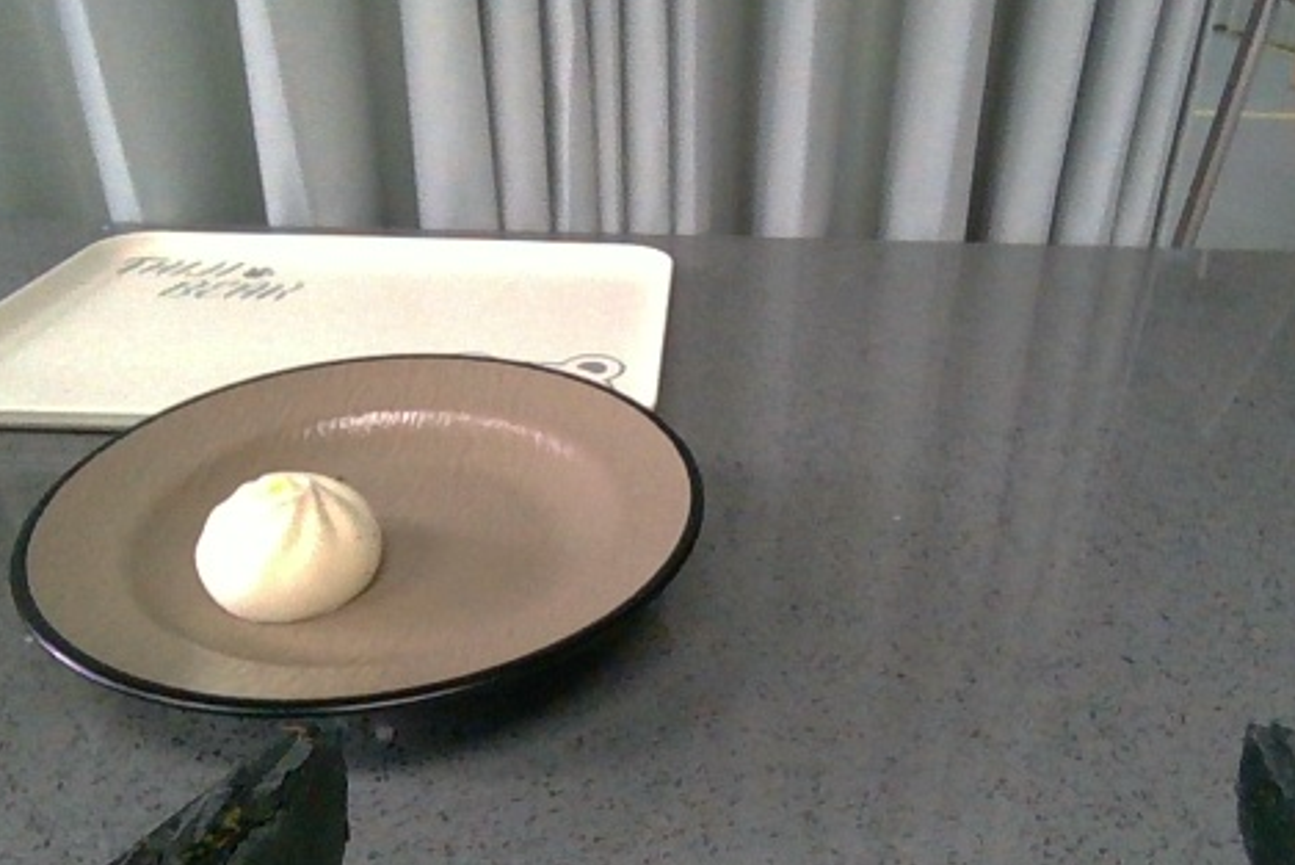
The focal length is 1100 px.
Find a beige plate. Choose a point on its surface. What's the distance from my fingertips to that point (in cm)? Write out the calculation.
Where the fingertips would meet: pixel (766, 755), depth: about 10.0 cm
Beige plate: pixel (534, 501), depth: about 42.2 cm
Ahead = object depth - fingertip depth = 42.2 - 10.0 = 32.2 cm
Right of the fingertips: about -6.4 cm
Down from the fingertips: about -2.5 cm
Straight-line distance = sqrt(ahead^2 + right^2 + down^2) = sqrt(32.2^2 + (-6.4)^2 + (-2.5)^2) = 32.9 cm
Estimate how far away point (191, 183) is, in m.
0.81
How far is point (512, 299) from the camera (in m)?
0.67
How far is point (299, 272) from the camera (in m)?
0.71
